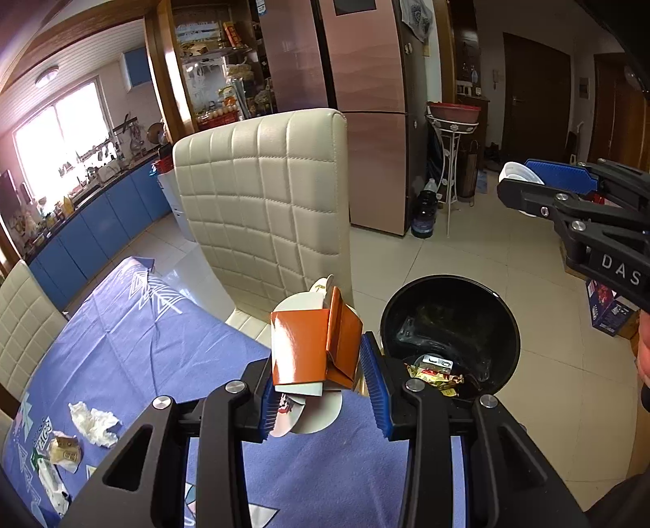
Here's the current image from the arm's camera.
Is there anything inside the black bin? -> Yes, some wrappers or rubbish.
Please report the distance between the lens and the blue tablecloth at x=154, y=349. (in cm) Roughly is fine. Just the number. -> 27
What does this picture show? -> It shows a gripper holding orange and white pieces over a blue-covered table in a home, with a black bin close by and a kitchen in the background.
Looking at this photo, what's the depth of the cream padded chair at x=268, y=211 (cm)? Roughly is fine. Just the number. -> 37
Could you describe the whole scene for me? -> A black gripper holds a bundle of orange and white pieces above a table with a blue cloth, where some crumpled scraps are lying. Next to the table are a cream quilted chair and an open black bin with some rubbish in it. Behind them are a tall fridge, a kitchen counter with blue cabinets under a bright window, and a hallway with dark doors.
